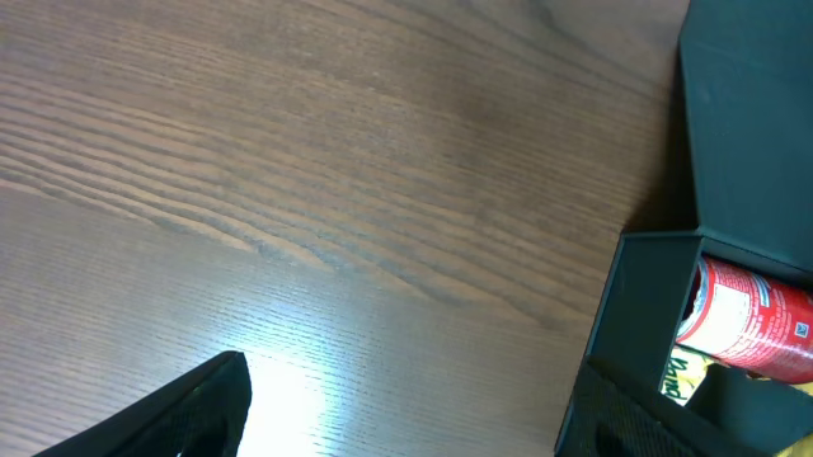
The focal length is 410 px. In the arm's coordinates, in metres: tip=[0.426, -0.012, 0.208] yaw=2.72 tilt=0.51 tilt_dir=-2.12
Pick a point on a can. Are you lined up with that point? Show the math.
Can: at (746, 323)
Spot straight below the gripper: (387, 286)
Offset right in the image ≈ 0.220 m
Offset up in the image ≈ -0.016 m
Image right, in the arm's axes = (cos(yaw), sin(yaw)) = (cos(2.72), sin(2.72)) = (-0.912, 0.409)
Image up, in the arm's axes = (-sin(yaw), cos(yaw)) = (-0.409, -0.912)
Move = offset right × image right + offset up × image up = 0.220 × (-0.912, 0.409) + (-0.016) × (-0.409, -0.912) = (-0.194, 0.105) m
Target = tip + move = (0.426, -0.012) + (-0.194, 0.105) = (0.232, 0.093) m
Length of the move = √((-0.194)² + 0.105²) = 0.221 m
Lined up (within 0.02 m)? 0.221 ≥ 0.02, so no
